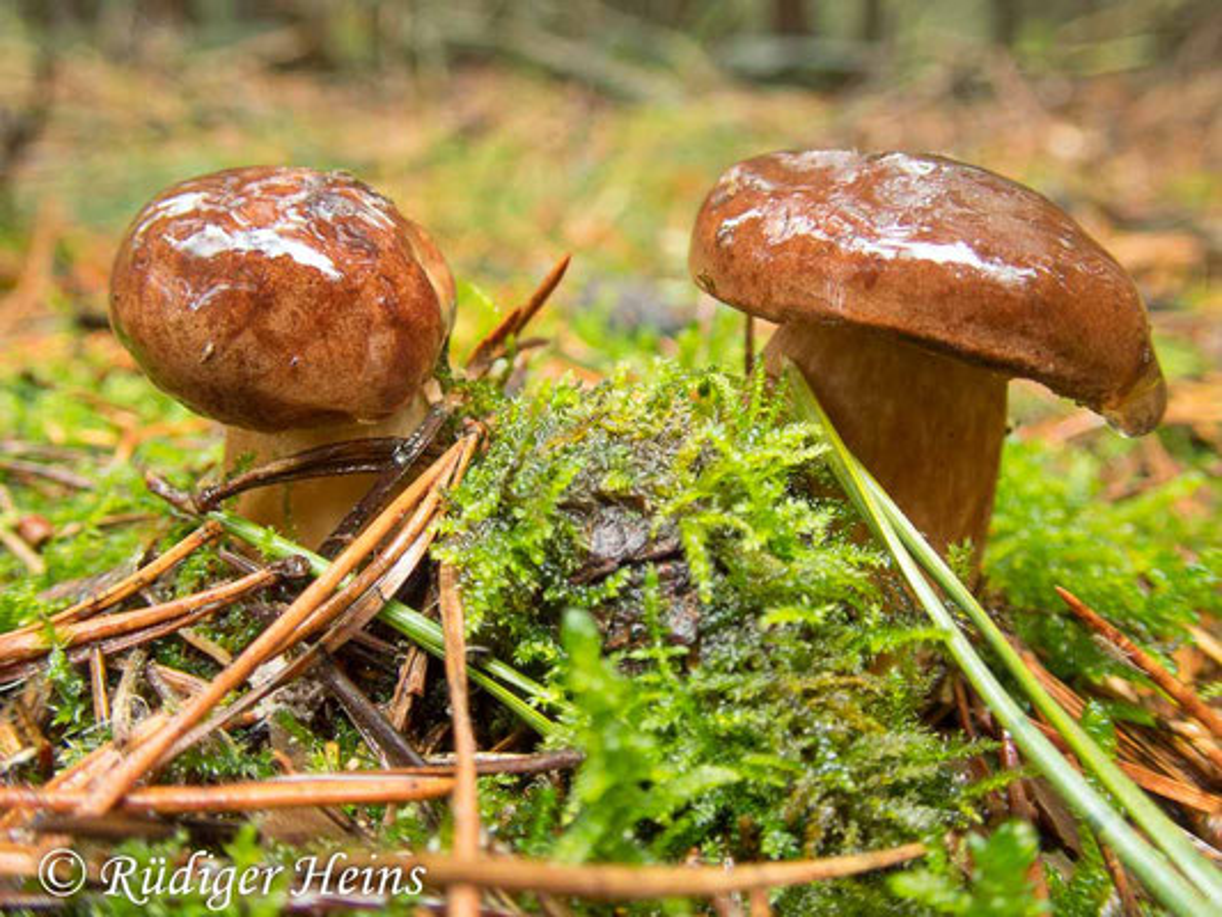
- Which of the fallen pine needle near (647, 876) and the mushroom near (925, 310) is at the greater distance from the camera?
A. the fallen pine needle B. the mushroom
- B
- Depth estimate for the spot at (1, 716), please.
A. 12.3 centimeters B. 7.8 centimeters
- A
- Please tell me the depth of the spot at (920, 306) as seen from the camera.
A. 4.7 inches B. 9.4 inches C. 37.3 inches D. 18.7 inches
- A
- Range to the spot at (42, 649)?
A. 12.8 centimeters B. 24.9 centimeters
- A
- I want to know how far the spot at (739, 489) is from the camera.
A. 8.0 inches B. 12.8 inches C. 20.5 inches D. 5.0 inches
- D
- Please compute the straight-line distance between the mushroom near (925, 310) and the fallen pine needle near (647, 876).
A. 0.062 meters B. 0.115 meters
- A
